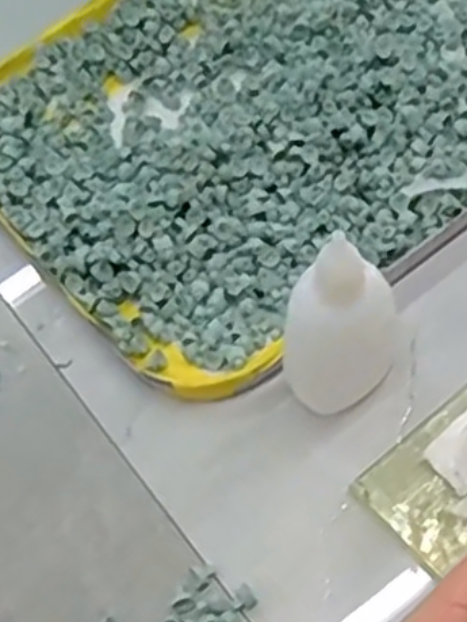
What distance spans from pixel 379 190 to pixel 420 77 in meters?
0.06

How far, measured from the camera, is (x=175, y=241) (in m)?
0.38

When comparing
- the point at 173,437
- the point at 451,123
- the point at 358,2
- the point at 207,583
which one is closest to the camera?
the point at 207,583

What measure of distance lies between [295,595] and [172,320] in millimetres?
124

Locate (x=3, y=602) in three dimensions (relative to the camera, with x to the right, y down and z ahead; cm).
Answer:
(-8.4, 10.6, 31.8)

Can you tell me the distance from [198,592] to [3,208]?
7.52 inches

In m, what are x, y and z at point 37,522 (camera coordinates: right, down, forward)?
(-0.074, 0.080, 0.335)

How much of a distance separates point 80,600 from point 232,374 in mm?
102

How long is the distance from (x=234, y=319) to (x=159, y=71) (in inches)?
5.52

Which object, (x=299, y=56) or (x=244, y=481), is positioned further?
(x=299, y=56)

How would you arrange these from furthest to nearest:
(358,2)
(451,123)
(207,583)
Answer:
1. (358,2)
2. (451,123)
3. (207,583)

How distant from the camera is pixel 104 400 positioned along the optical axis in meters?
0.36

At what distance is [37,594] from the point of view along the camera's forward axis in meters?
0.32

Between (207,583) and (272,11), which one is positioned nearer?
(207,583)

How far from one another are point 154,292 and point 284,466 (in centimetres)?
9.3

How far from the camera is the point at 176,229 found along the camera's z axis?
1.242 ft

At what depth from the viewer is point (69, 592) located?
0.32 m

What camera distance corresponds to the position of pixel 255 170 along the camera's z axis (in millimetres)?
393

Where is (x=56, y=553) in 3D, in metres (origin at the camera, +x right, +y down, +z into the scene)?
(-0.066, 0.090, 0.327)

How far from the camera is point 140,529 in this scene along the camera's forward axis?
32.8cm

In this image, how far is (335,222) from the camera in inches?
14.87

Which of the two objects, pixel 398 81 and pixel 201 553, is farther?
pixel 398 81

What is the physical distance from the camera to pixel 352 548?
31.3 centimetres
